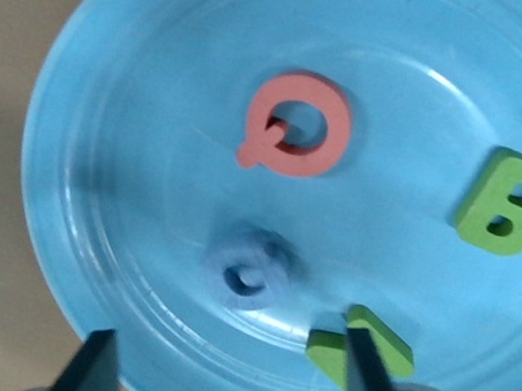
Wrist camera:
Does the blue plate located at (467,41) appear on the left or right relative to the tool tip?
=> right
Gripper frame: the blue plate's up/down offset from the tool axis? Give it in cm. Positive means up.
=> 9.4
depth from camera for the blue plate
Give it in cm.
=> 14.5
